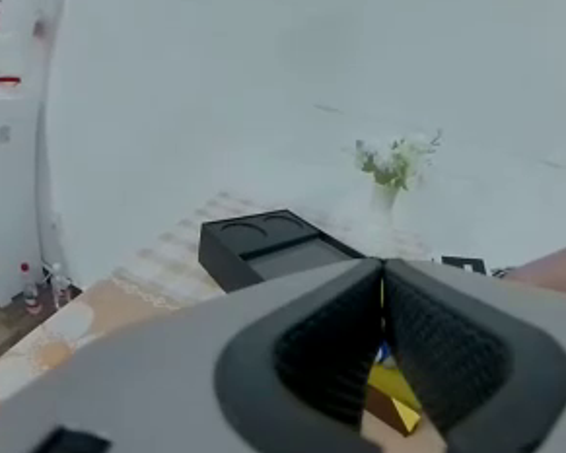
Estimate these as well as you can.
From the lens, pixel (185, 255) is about 23.8 inches away.
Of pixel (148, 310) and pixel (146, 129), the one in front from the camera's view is pixel (148, 310).
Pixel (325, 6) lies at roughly 26.0 inches from the camera.
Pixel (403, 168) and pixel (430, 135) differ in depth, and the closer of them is pixel (403, 168).
